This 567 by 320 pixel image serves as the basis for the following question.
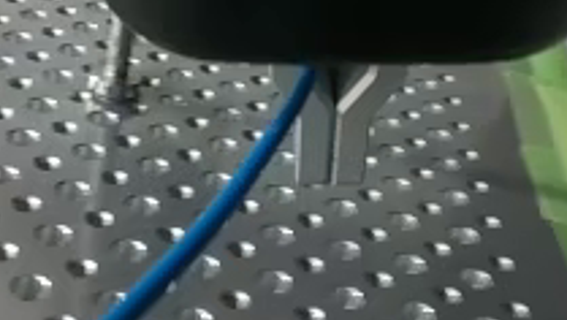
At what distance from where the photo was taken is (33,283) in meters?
0.204

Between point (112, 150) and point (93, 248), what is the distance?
4.6 cm

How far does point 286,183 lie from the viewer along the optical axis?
0.262m

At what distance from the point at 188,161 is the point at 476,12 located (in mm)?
182

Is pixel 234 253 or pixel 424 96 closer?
pixel 234 253

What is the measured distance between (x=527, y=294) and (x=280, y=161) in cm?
8.7

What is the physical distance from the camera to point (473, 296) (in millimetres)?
239

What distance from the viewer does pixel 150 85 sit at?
0.973ft

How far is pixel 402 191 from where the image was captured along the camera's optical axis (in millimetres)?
281

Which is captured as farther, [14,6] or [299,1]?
[14,6]

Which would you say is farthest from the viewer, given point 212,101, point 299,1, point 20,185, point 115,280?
point 212,101

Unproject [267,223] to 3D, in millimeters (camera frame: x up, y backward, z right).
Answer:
(-19, -243, -5)

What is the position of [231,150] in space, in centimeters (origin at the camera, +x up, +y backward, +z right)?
(0.3, -27.3, -1.7)

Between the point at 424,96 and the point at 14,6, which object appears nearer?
the point at 14,6

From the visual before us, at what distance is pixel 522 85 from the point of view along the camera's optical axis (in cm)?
37.0

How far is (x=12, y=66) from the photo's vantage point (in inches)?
11.07

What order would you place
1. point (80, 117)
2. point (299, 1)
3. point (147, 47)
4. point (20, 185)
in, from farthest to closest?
point (147, 47) > point (80, 117) > point (20, 185) > point (299, 1)

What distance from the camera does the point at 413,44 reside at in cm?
8.8

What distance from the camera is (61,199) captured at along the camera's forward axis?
0.755 feet

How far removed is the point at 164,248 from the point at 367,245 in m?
0.062

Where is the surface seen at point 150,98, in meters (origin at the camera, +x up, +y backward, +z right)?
(0.021, -0.285, -0.046)

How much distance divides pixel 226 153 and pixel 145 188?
3.5cm
